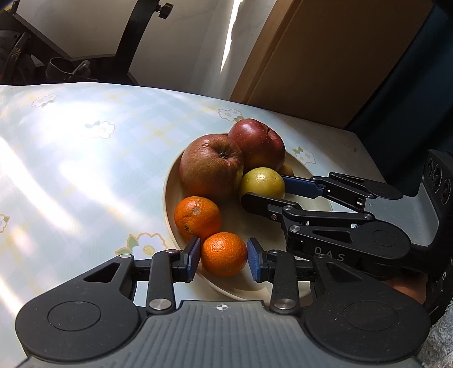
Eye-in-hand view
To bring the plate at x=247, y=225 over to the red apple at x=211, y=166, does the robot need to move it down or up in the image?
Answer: Up
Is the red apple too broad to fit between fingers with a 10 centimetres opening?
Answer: No
